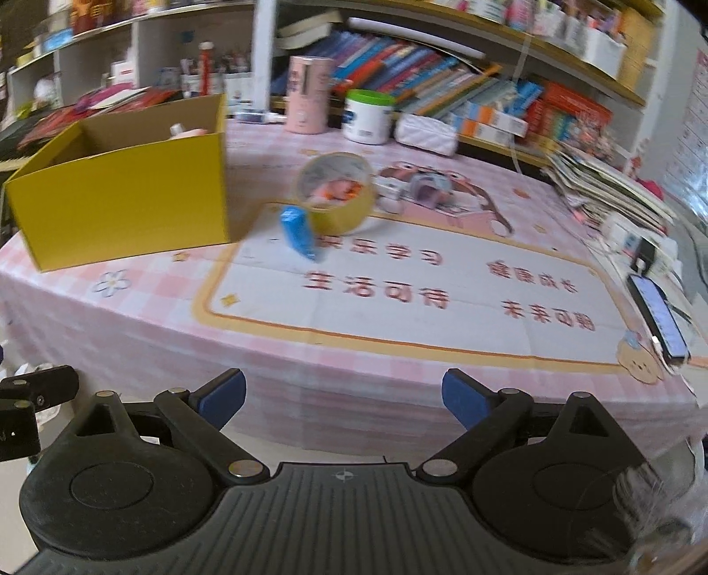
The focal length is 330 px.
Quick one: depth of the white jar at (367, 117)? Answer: 57.2 cm.
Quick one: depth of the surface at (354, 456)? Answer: 31.2 cm.
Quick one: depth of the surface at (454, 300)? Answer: 31.1 cm.
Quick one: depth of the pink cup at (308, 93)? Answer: 55.9 cm.
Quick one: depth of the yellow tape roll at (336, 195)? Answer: 41.3 cm.
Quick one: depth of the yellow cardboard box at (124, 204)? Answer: 25.6 cm.
